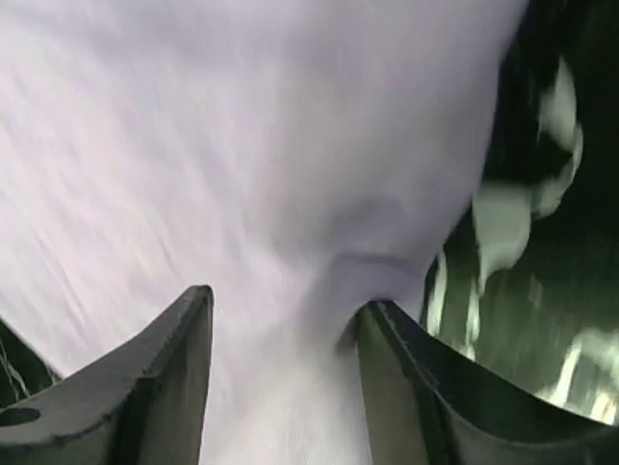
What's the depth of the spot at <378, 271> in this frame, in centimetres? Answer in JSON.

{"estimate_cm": 16}

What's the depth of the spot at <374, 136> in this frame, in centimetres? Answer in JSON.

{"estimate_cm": 14}

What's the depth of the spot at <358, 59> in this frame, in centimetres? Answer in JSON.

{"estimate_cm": 13}

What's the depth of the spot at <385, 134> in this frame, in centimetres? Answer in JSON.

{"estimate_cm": 14}

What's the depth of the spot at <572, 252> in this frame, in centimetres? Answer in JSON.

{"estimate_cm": 13}

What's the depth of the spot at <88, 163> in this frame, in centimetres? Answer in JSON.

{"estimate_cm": 20}

